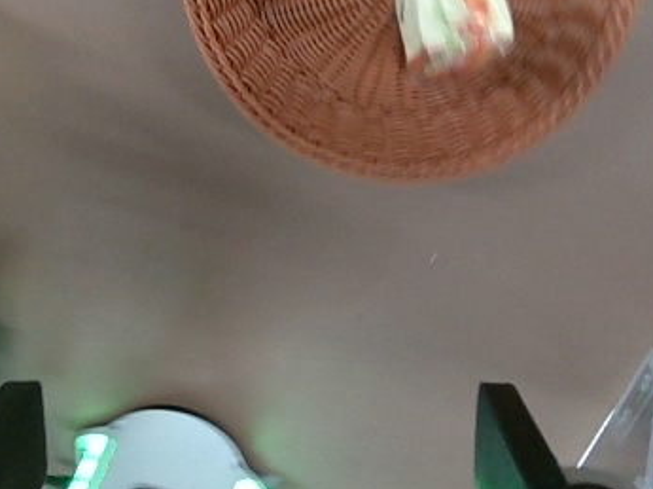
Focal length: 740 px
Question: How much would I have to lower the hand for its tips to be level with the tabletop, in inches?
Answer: 15.9 inches

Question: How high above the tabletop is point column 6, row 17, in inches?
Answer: 0.0 inches

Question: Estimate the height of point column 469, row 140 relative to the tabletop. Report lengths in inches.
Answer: 1.6 inches

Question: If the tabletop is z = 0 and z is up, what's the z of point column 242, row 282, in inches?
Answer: 0.0 inches

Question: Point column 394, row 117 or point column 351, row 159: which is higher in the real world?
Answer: Point column 351, row 159

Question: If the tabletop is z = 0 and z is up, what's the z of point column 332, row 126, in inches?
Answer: 1.5 inches

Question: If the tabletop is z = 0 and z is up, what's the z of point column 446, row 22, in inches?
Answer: 5.1 inches

